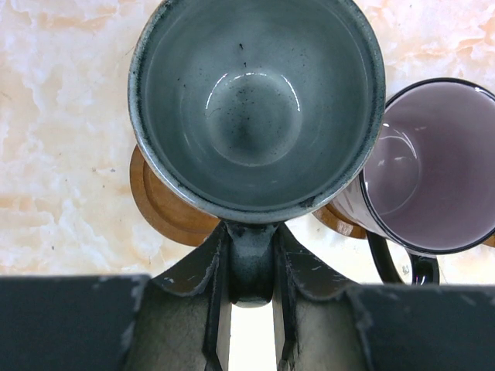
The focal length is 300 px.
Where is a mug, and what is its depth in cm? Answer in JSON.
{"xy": [421, 195], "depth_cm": 22.1}
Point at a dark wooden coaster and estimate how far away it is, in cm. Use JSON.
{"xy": [184, 224], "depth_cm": 23.1}
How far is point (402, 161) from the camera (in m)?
0.232
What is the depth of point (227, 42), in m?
0.113
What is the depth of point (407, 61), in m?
0.243
